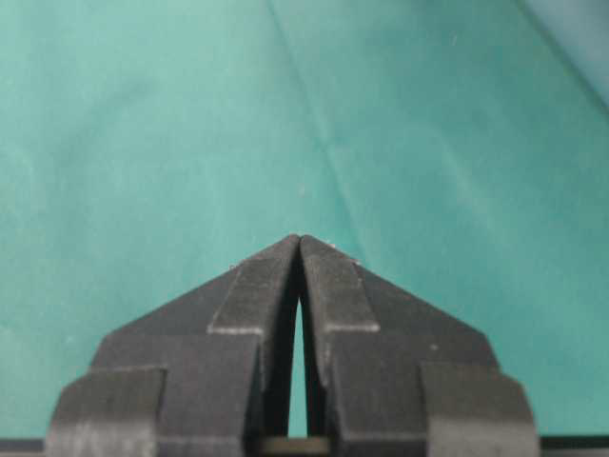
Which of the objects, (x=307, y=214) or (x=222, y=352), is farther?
(x=307, y=214)

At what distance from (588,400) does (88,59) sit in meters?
0.36

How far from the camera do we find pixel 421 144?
410 millimetres

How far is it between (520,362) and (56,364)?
23.1 centimetres

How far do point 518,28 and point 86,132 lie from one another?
13.92 inches

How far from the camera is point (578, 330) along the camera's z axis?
34.2 centimetres

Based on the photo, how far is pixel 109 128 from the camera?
1.237ft

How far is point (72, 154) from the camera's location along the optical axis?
14.20 inches

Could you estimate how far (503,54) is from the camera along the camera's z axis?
1.585ft

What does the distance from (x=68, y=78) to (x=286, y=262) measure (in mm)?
329

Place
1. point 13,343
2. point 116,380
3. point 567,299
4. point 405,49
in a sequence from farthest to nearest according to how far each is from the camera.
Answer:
point 405,49
point 567,299
point 13,343
point 116,380

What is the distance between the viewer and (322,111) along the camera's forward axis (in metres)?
0.41

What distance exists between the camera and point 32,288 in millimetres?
307

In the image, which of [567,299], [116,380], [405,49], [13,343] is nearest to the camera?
[116,380]

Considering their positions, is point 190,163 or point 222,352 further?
point 190,163

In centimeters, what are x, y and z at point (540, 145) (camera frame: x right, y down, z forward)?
(16.5, -6.4, 42.7)

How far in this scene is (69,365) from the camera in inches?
11.31

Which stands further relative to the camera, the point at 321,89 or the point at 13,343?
the point at 321,89

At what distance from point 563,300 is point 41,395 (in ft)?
0.92

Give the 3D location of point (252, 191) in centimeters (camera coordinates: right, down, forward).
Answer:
(-2.8, -2.7, 36.5)

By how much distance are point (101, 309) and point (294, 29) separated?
0.866 ft

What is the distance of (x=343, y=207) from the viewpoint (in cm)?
36.9

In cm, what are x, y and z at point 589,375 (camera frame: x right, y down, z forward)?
(15.3, 7.3, 32.6)
